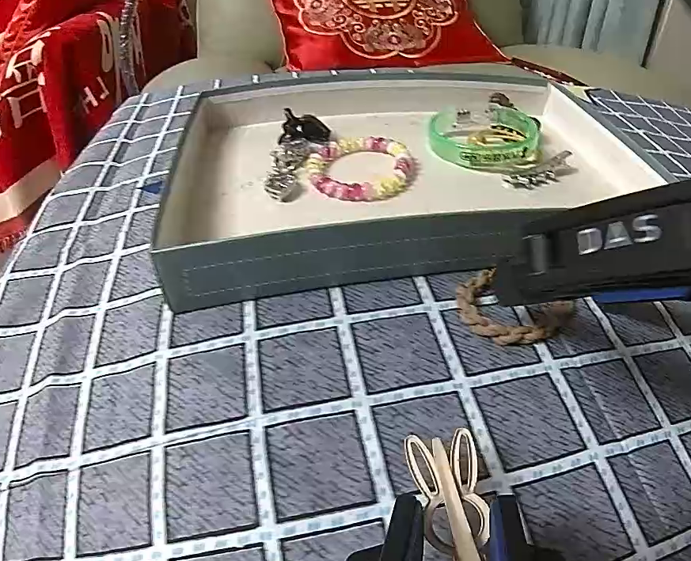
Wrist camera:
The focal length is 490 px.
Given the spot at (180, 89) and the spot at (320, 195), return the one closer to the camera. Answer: the spot at (320, 195)
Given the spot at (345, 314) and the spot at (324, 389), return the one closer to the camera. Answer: the spot at (324, 389)
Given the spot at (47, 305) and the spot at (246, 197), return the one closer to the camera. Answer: the spot at (47, 305)
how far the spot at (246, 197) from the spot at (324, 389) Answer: 5.7 in
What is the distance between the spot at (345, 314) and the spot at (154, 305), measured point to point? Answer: 3.6 in
